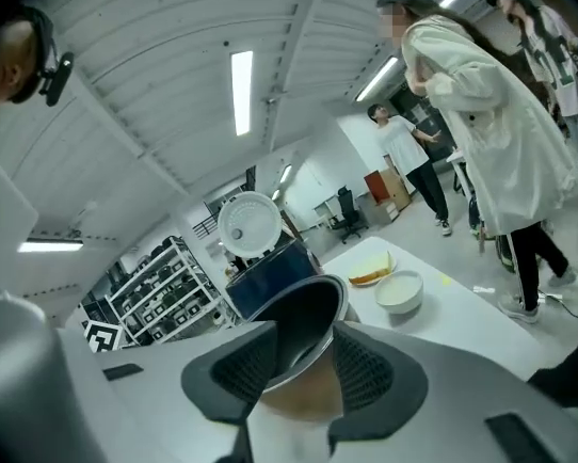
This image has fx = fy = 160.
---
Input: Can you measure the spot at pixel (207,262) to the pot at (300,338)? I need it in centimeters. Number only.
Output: 317.9
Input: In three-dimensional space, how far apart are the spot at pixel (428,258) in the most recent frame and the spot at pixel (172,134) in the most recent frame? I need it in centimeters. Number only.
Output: 336.9
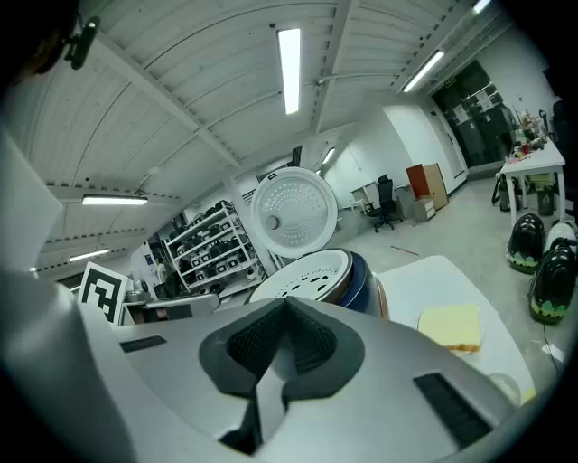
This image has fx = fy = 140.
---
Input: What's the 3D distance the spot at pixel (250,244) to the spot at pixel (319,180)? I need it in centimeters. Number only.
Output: 296.8
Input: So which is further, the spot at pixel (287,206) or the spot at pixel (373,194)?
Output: spot at pixel (373,194)
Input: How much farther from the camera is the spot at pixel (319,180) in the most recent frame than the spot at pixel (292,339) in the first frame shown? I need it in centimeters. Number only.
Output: 5.1
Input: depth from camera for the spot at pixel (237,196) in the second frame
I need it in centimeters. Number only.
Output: 307.7
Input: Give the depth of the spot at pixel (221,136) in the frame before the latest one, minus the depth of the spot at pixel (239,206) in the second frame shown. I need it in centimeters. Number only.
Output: -66.0
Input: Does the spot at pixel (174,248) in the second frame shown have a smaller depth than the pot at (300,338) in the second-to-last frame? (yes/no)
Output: No
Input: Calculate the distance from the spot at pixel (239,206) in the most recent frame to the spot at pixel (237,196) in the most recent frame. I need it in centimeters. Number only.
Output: 24.2
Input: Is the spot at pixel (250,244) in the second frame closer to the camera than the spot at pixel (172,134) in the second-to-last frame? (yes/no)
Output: No
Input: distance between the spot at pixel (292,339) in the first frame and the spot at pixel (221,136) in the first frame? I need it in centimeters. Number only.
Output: 302.2
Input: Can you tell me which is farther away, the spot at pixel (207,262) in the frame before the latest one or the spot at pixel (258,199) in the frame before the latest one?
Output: spot at pixel (207,262) in the frame before the latest one
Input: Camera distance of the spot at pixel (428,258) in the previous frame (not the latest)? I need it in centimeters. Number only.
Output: 128.6
